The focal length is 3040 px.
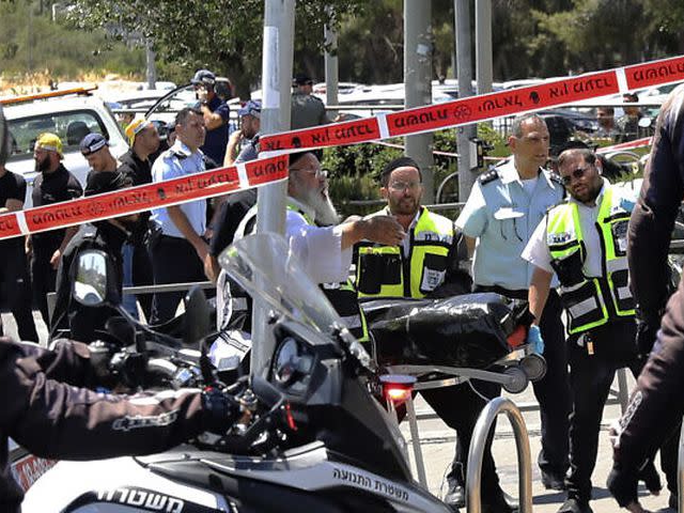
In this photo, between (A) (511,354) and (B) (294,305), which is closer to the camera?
(B) (294,305)

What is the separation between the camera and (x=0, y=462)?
6.11m

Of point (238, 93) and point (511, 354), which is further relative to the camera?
point (238, 93)

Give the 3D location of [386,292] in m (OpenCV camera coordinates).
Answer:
(0.20, 0.16, 13.91)

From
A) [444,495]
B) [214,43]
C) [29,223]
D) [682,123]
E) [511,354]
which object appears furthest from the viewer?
[214,43]

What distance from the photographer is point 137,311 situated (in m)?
21.1

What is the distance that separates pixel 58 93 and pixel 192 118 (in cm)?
1131

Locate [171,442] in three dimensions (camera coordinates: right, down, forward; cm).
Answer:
(-35, 38, 621)

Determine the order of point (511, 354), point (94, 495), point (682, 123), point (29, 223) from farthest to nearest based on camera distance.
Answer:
point (29, 223)
point (511, 354)
point (682, 123)
point (94, 495)

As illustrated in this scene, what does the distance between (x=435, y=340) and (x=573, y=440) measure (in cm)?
218

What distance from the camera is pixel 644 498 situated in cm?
1396

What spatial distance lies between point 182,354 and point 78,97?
24523 millimetres

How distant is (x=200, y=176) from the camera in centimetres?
1800

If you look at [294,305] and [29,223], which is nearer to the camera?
[294,305]

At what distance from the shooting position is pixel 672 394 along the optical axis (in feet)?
21.1

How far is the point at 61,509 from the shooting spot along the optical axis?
702cm

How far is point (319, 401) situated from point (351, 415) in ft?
0.45

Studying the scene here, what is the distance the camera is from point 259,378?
689cm

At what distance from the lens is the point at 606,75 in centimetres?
1570

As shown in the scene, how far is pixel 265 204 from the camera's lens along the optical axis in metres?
12.1

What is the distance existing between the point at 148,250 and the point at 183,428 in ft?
49.2

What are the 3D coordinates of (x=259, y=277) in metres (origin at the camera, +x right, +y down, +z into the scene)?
(-0.20, 0.05, 7.29)

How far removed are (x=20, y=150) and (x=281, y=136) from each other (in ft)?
60.3
